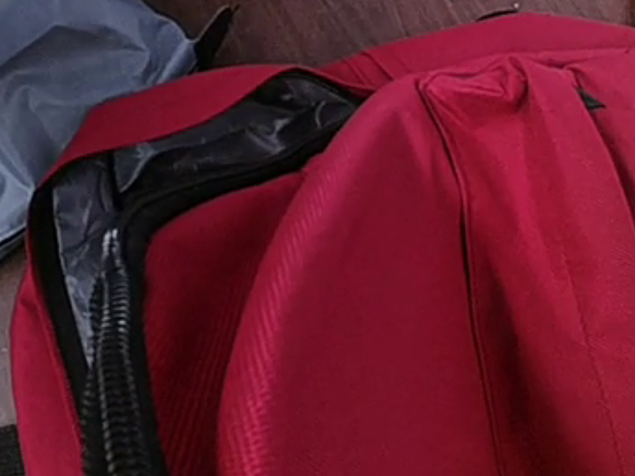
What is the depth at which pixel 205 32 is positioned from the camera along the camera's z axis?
0.32 meters

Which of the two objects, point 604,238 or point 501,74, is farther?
point 501,74

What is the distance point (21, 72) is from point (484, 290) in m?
0.23

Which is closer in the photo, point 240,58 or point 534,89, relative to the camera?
point 534,89

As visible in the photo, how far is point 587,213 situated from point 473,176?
0.05 m

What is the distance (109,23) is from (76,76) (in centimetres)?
3.3

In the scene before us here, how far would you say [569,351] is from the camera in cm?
23.0

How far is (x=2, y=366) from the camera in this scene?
0.918 feet

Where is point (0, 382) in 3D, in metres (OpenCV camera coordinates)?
(-0.153, 0.076, 0.278)

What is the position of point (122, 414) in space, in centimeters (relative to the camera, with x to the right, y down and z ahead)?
(-2.9, 2.8, 9.2)

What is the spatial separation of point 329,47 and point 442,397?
0.744 ft

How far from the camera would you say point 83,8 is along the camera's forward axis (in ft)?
0.90

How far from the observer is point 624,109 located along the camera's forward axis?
282 mm

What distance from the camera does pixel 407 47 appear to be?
0.33m

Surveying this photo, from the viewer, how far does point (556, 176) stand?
0.25 m

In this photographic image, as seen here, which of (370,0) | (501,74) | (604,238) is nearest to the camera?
(604,238)

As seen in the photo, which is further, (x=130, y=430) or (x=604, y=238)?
(x=604, y=238)

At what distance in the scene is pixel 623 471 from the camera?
0.21m

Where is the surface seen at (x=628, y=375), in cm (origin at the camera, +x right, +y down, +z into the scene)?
(12.3, 5.6, 22.5)

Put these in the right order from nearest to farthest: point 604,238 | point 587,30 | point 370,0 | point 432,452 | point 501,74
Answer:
point 432,452 → point 604,238 → point 501,74 → point 587,30 → point 370,0

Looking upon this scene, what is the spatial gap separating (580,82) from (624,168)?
49mm

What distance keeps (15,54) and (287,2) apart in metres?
0.18

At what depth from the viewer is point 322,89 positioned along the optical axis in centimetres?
28.2
